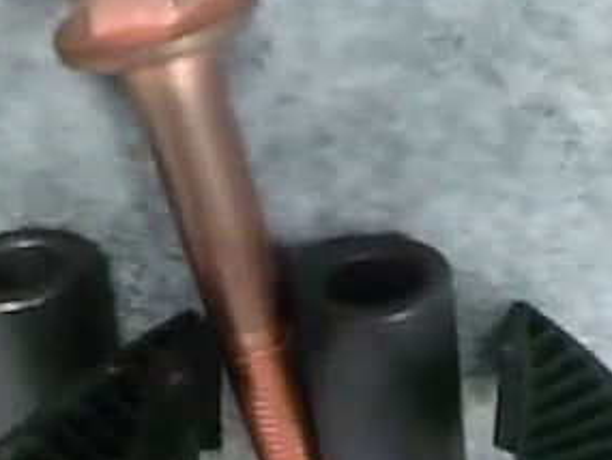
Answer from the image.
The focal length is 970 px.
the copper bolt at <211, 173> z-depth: 10.8 cm
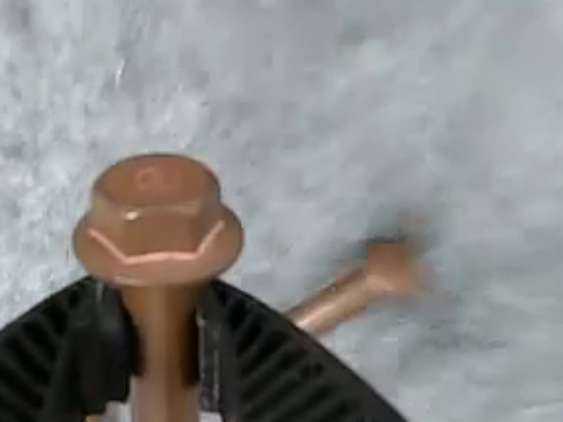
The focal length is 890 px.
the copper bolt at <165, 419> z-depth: 13.2 cm
